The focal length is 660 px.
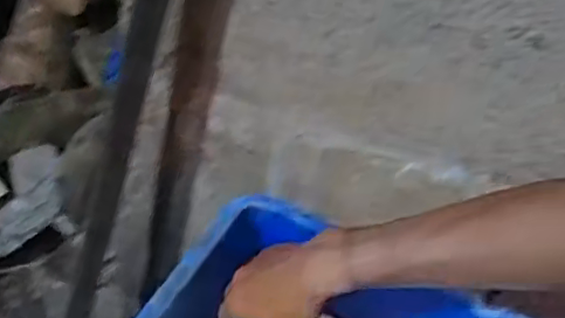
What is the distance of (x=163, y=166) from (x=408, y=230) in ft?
1.31

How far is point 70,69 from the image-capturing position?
67.09 inches

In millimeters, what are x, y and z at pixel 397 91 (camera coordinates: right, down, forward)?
(105, -63, 669)

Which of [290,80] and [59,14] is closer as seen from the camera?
[290,80]

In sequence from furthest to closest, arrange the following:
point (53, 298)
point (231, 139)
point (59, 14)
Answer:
point (59, 14), point (53, 298), point (231, 139)

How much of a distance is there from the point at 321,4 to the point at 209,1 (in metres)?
0.11

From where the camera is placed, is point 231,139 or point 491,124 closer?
point 491,124

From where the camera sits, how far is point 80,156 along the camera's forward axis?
1.09m

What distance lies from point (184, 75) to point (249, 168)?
0.13 metres

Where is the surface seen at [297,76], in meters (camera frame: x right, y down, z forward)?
(0.013, -0.084, 0.702)

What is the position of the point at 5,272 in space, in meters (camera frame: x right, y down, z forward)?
(-0.600, 0.247, 1.354)

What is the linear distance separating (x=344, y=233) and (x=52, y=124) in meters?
1.22

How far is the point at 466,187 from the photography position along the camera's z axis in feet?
2.35

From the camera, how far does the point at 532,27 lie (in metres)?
0.61

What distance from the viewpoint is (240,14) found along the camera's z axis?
2.170 ft

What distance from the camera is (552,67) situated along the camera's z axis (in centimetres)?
61.8

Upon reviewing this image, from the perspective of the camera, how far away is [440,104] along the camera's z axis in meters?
0.67

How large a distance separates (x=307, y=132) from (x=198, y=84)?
12.9 centimetres

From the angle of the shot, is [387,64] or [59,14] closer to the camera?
[387,64]

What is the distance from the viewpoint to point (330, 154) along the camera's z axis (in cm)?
73.5

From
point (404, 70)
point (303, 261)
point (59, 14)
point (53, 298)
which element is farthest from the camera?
point (59, 14)

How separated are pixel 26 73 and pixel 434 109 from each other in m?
1.36

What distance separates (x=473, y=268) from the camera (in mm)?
488
